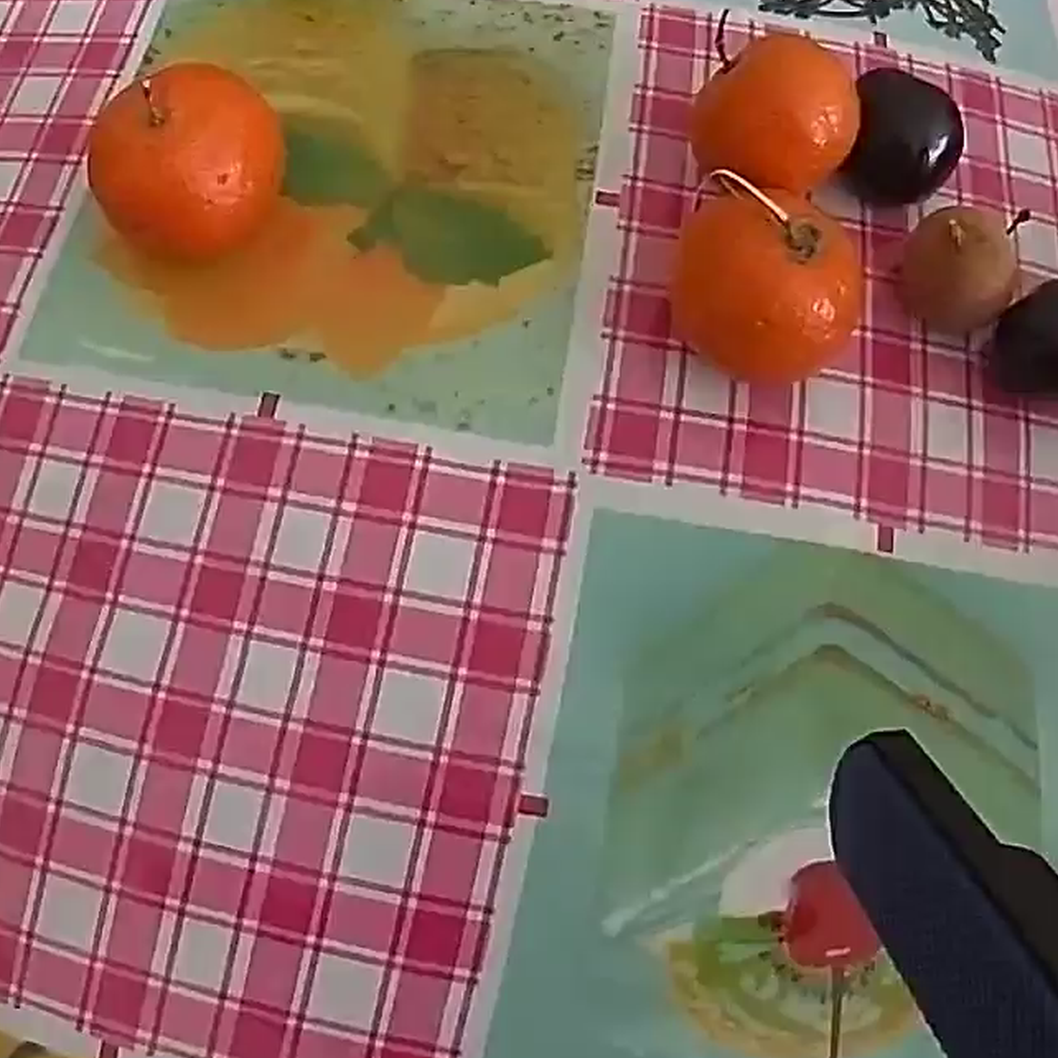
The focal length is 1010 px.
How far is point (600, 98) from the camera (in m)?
0.22
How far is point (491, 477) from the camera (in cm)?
19.1
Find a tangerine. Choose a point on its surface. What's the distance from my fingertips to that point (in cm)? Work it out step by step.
Where the fingertips would meet: pixel (395, 712), depth ≈ 13.1 cm
Tangerine: pixel (187, 145), depth ≈ 18.6 cm
Ahead = object depth - fingertip depth = 18.6 - 13.1 = 5.5 cm
Right of the fingertips ≈ -4.0 cm
Down from the fingertips ≈ -9.3 cm
Distance = √(ahead² + right² + down²) = √(5.5² + (-4.0)² + (-9.3)²) = 11.5 cm
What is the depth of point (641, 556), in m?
0.18
